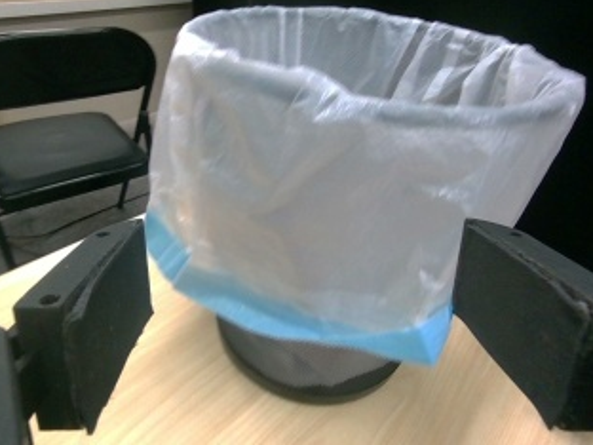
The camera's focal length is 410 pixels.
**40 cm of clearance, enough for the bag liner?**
Yes.

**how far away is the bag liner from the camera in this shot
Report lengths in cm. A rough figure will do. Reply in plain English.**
The bag liner appears at a camera distance of 19 cm.

